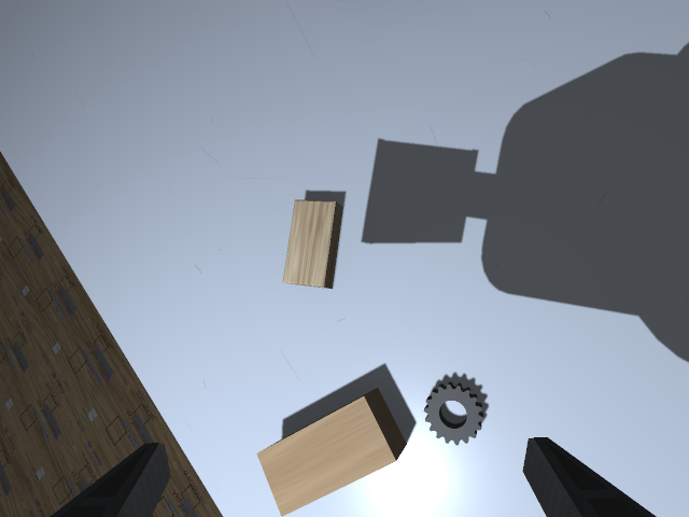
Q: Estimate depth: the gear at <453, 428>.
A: 19.6 cm
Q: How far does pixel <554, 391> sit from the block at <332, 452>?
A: 11.4 cm
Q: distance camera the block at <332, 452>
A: 19.6 cm
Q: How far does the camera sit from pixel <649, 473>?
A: 17.5 cm
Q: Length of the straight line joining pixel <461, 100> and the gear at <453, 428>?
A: 18.2 cm
